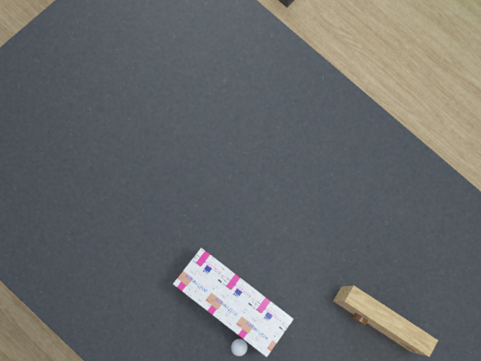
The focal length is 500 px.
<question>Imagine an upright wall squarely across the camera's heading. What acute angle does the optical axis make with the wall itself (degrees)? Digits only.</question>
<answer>14</answer>
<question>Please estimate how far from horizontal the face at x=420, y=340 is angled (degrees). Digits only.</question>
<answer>0</answer>
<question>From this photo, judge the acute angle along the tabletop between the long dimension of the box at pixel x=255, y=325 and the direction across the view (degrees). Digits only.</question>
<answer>37</answer>
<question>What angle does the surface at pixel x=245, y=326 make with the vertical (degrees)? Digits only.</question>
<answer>90</answer>
